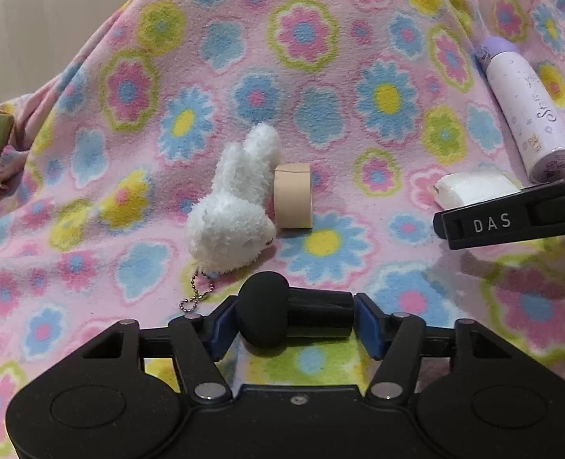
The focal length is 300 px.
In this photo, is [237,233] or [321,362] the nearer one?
[321,362]

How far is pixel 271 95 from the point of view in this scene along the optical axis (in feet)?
0.799

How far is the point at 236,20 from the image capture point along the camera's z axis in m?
0.234

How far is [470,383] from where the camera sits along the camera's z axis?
53 mm

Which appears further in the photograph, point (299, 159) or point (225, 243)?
point (299, 159)

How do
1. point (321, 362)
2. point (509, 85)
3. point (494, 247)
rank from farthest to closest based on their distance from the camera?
point (509, 85) > point (494, 247) > point (321, 362)

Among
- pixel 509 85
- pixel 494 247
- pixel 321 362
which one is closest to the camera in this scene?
pixel 321 362

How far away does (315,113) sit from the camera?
0.251m

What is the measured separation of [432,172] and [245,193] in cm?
17.6

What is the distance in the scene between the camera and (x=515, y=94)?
210 mm

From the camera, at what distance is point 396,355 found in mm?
73

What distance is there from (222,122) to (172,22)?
0.408ft

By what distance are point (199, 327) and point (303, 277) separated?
9.0 centimetres

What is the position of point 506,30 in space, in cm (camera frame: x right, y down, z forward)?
(28.7, -26.6, 24.1)

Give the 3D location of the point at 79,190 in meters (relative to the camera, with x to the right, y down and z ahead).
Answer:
(-0.206, -0.039, 0.249)

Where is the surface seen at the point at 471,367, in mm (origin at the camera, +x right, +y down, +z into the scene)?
(48, 36, 60)

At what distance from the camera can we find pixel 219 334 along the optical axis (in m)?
0.110

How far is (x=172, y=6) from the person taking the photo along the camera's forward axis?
0.218m

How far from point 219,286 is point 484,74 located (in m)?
0.370

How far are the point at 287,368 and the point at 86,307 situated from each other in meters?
0.157

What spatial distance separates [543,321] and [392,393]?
126 mm

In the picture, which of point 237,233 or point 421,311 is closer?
point 421,311

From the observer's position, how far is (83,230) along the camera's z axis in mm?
227
